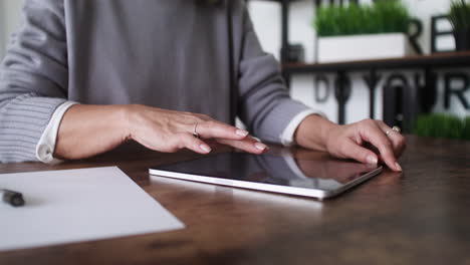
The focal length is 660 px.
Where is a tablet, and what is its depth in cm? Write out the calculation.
Position in the image: (271, 174)
Edges: (149, 170), (380, 172)
Apparent size = √((380 - 149)² + (172 - 170)²) = 231 px
Real size ≈ 26.8 cm
Depth = focal length × real size / apparent size = 660 × 26.8 / 231 = 76.6 cm
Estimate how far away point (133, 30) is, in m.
1.170
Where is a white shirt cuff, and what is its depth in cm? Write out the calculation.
Position in the image: (51, 136)
Edges: (42, 162), (66, 101)
Apparent size = √((66 - 42)² + (162 - 101)²) = 66 px
Real size ≈ 8.8 cm
Depth = focal length × real size / apparent size = 660 × 8.8 / 66 = 88.0 cm
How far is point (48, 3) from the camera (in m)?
1.044
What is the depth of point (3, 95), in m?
0.960
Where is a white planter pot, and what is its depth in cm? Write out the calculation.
Position in the image: (364, 47)
Edges: (318, 49), (410, 44)
Apparent size = √((410 - 318)² + (49 - 44)²) = 92 px
Real size ≈ 27.8 cm
Depth = focal length × real size / apparent size = 660 × 27.8 / 92 = 199.4 cm
